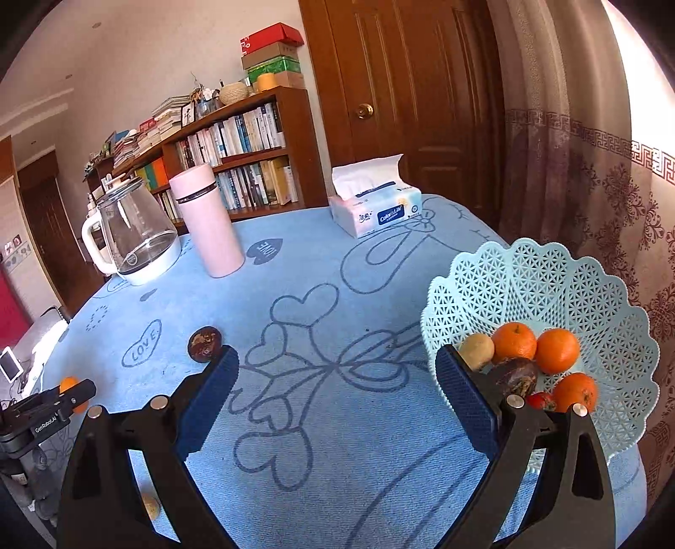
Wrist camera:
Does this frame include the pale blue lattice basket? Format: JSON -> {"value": true}
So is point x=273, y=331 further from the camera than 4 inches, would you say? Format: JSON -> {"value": true}
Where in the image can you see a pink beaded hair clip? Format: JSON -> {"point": null}
